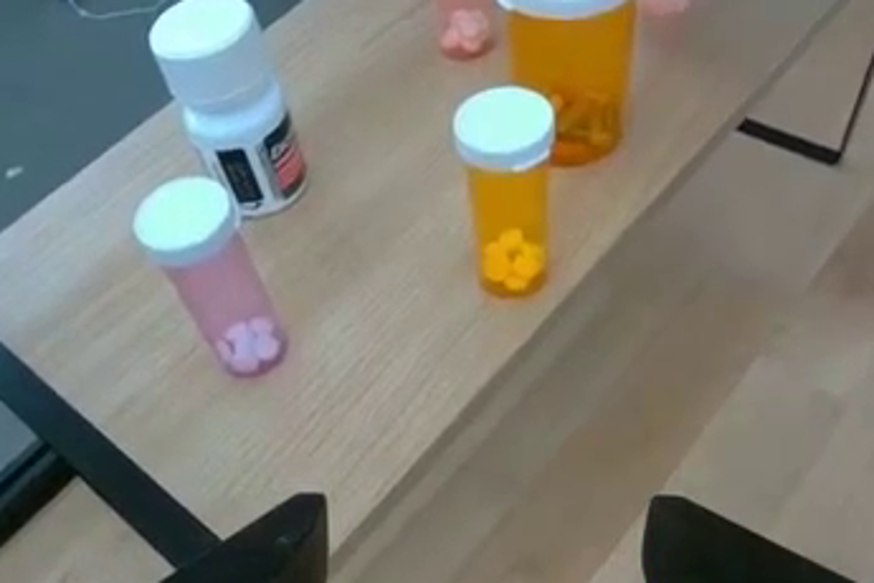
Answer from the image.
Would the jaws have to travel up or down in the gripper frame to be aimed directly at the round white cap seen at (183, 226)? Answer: The gripper should go up.
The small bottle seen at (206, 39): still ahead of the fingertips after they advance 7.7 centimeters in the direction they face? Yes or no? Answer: Yes
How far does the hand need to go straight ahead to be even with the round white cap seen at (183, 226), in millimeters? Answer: It's 126 millimeters.
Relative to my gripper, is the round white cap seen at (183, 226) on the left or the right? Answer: left
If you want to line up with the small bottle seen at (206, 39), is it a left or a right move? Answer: Easy: left.
